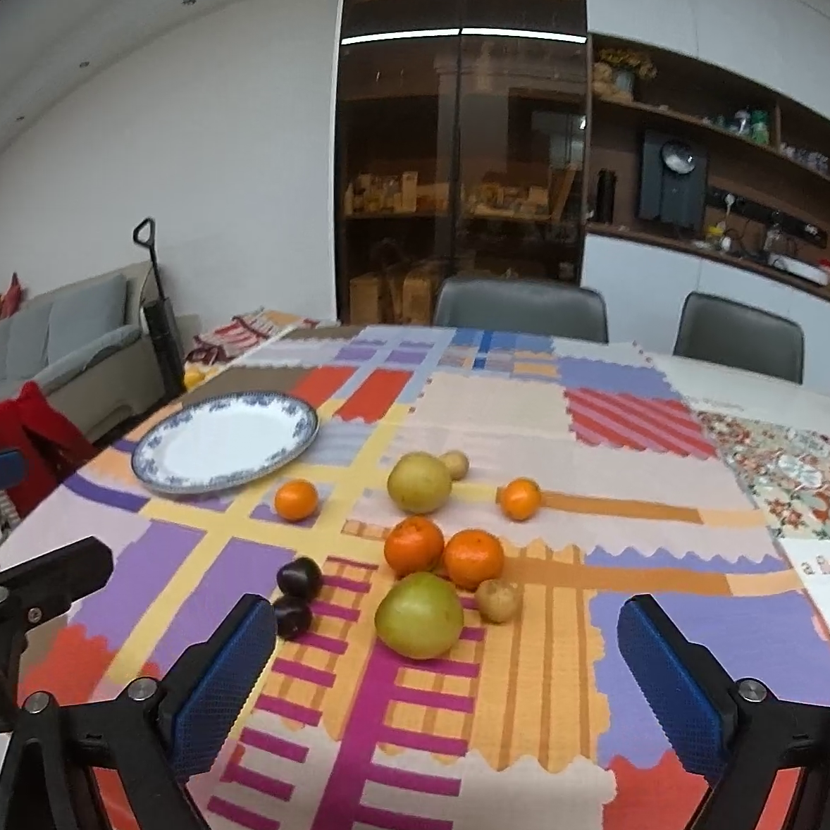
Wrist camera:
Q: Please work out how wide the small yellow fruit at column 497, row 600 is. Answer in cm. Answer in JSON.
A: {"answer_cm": 2.8}
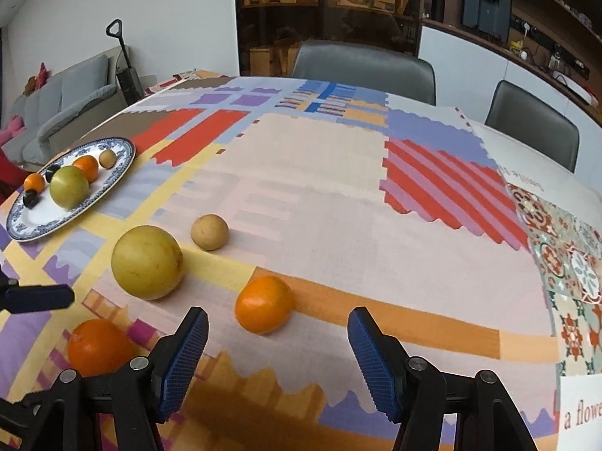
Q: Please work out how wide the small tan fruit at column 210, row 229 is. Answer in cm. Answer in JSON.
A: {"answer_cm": 2.7}
